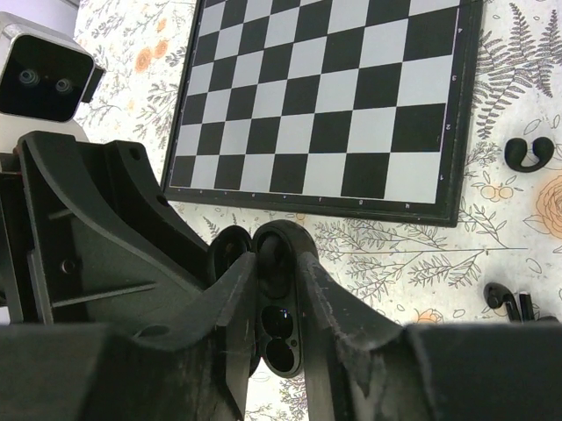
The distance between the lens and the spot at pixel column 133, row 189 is 19.6 cm.
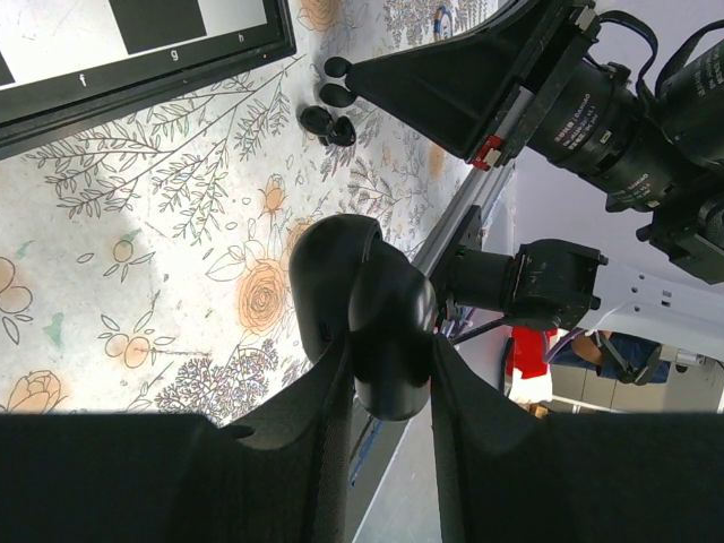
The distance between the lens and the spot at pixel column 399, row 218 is 41.0 cm.
